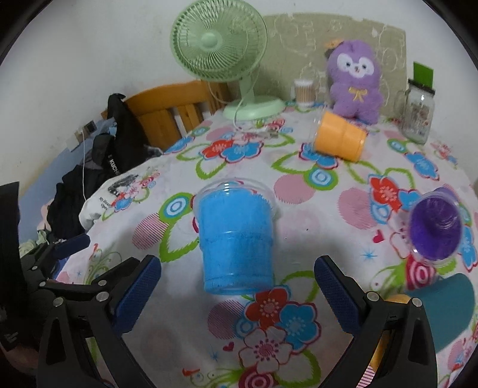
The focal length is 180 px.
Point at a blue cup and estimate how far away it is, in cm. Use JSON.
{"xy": [236, 239], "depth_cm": 12.6}
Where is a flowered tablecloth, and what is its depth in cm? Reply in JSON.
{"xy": [299, 215], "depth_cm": 19.8}
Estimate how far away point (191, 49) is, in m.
0.28
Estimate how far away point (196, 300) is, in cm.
15.4
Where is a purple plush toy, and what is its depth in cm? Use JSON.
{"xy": [354, 81], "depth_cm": 27.7}
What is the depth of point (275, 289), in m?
0.15
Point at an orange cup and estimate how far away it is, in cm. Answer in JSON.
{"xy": [339, 137], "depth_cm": 21.5}
